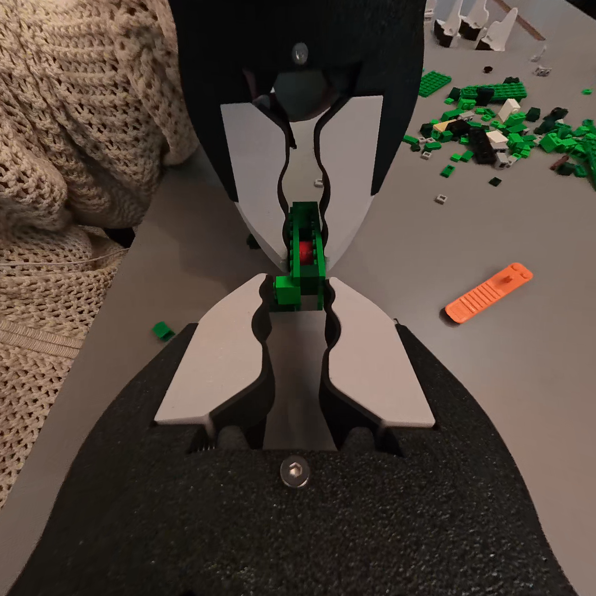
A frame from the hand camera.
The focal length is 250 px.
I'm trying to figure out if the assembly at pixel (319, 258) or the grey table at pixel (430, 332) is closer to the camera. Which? the assembly
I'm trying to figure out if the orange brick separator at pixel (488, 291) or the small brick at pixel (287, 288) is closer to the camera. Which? the small brick
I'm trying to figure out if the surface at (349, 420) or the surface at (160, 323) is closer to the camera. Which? the surface at (349, 420)
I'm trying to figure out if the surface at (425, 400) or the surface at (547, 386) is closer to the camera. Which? the surface at (425, 400)
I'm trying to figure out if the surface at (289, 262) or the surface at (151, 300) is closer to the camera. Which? the surface at (289, 262)
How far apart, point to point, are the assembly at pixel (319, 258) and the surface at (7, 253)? 9.2 inches
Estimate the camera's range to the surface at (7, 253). 7.4 inches
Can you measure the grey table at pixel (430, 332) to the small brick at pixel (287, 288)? 4.3 inches
